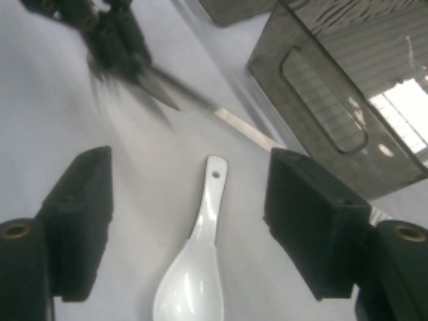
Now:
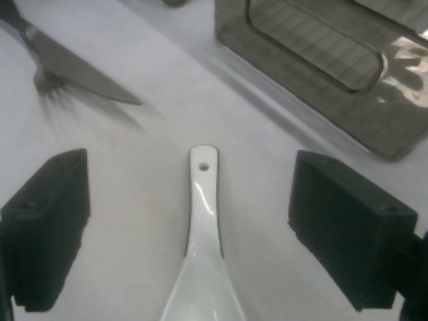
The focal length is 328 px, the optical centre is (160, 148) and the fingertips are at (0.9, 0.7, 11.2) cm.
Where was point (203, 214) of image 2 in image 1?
[207, 213]
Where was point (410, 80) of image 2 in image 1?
[379, 157]
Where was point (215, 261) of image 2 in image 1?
[209, 247]
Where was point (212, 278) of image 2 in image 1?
[204, 260]
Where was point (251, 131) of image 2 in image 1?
[255, 153]
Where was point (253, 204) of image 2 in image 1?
[244, 210]
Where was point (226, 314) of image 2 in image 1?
[209, 285]
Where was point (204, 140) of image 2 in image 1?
[219, 152]
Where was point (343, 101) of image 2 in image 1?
[329, 153]
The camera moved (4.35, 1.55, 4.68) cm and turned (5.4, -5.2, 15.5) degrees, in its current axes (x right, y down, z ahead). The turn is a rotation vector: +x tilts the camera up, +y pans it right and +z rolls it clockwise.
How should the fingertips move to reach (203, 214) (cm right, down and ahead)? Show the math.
In image 1: (207, 213)
Lens distortion: small
Without the rotation = (207, 213) rotated by (-5.4, 5.2, -15.5) degrees = (260, 227)
Parallax in x = 260 − 203 = 57 px
Pixels from centre = 260 − 160 = 100 px
Depth = (focal length × move right − pixels from centre × move ahead) ÷ parallax = (328 × 4.35 − 100 × 4.68) ÷ 57 = (1426.8 − 468) ÷ 57 = 958.8 ÷ 57 = 16.8 cm
Right of the camera = (x − centre x) × depth ÷ focal length = (203 − 160) × 16.8 ÷ 328 = 2.2 cm
Down from the camera = (y − centre y) × depth ÷ focal length = (214 − 148) × 16.8 ÷ 328 = 3.4 cm
Offset = (right, down, depth) − fingertips = (2.2, 3.4, 16.8) − (0.9, 0.7, 11.2) = (1.3, 2.7, 5.6) cm
Between the fingers? no
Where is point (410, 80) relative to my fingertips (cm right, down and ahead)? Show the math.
In image 1: (379, 157)
Lens distortion: small
Without the rotation = (379, 157) rotated by (-5.4, 5.2, -15.5) degrees = (422, 122)
Parallax in y = 122 − 80 = 42 px
Pixels from centre = 122 − 148 = -26 px
Depth = (focal length × move down − pixels from centre × move ahead) ÷ parallax = (328 × 1.55 − (-26) × 4.68) ÷ 42 = (508.4 − (-121.68)) ÷ 42 = 630.08 ÷ 42 = 15.0 cm
Right of the camera ≈ 11.6 cm
Down from the camera ≈ -3.2 cm
Offset = (right, down, depth) − fingertips = (11.6, -3.2, 15.0) − (0.9, 0.7, 11.2) = (10.7, -3.9, 3.8) cm
Between the fingers? no
